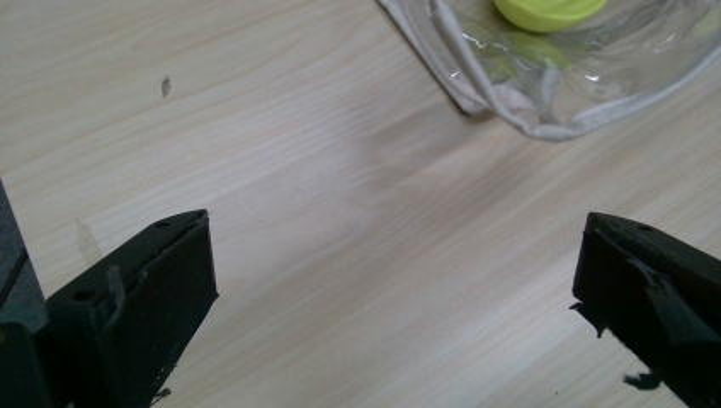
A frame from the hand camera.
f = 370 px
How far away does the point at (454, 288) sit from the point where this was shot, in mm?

Approximately 233 mm.

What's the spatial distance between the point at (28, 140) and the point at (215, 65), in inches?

Just about 5.0 in.

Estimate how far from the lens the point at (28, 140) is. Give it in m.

Depth: 0.235 m.

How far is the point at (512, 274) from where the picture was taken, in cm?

The camera is 23.8 cm from the point at (512, 274).

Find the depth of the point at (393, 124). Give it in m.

About 0.260 m from the camera.

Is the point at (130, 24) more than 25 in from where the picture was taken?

No

